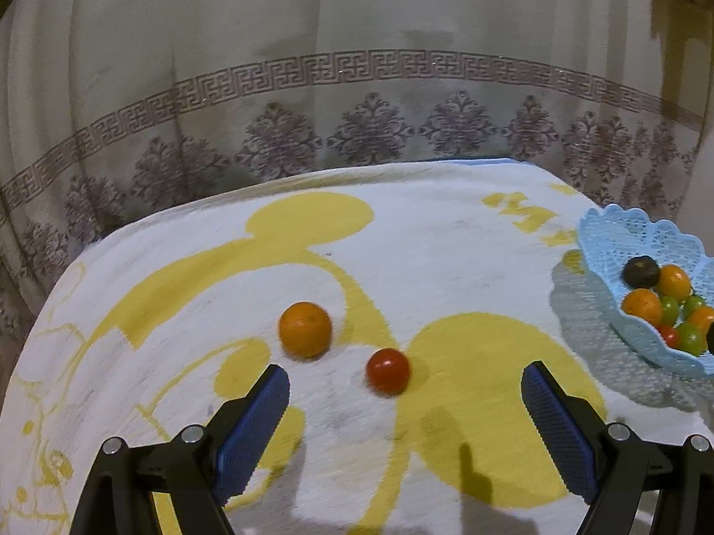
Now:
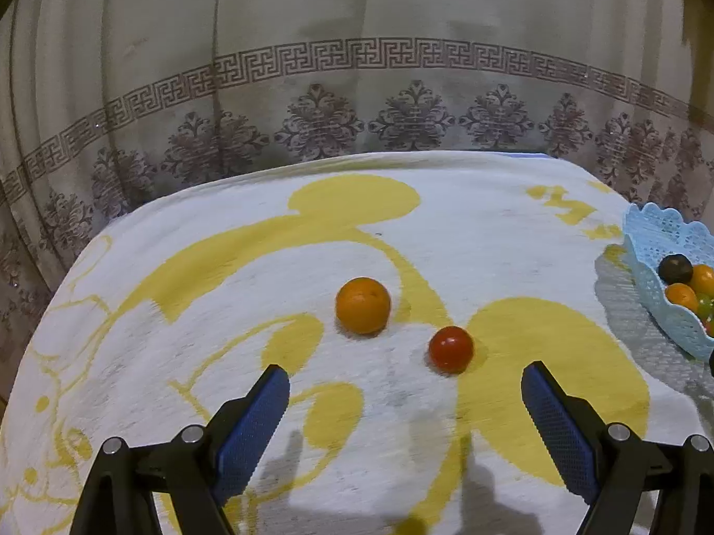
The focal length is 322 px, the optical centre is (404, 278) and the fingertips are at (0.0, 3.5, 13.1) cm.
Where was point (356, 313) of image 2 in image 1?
[296, 338]
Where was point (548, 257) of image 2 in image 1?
[501, 269]
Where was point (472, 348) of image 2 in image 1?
[409, 369]
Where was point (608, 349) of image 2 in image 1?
[562, 363]
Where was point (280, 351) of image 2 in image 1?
[231, 374]
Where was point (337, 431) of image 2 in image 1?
[279, 452]
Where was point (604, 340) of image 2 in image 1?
[558, 354]
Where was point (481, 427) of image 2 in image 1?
[419, 448]
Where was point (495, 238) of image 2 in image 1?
[446, 251]
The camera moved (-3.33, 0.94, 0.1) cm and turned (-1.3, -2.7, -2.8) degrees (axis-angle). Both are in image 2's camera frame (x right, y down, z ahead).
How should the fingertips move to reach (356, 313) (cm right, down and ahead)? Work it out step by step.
Match in image 1: (296, 338)
Lens distortion: too large to triangulate
Depth ≈ 21.1 cm
Right of the camera = (x - centre x) · depth / focal length = (356 - 404) · 21.1 / 322 = -3.1 cm
Down from the camera = (y - centre y) · depth / focal length = (313 - 278) · 21.1 / 322 = 2.3 cm
Offset = (right, down, depth) - fingertips = (-3.1, 2.3, 21.1) - (0.0, 3.5, 13.1) = (-3.1, -1.2, 8.0) cm
Between the fingers? no
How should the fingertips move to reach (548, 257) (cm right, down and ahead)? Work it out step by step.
Match in image 1: (501, 269)
Lens distortion: too large to triangulate
Depth ≈ 28.5 cm
Right of the camera ≈ 13.7 cm
Down from the camera ≈ -2.0 cm
Offset = (right, down, depth) - fingertips = (13.7, -2.0, 28.5) - (0.0, 3.5, 13.1) = (13.7, -5.5, 15.4) cm
Between the fingers? no
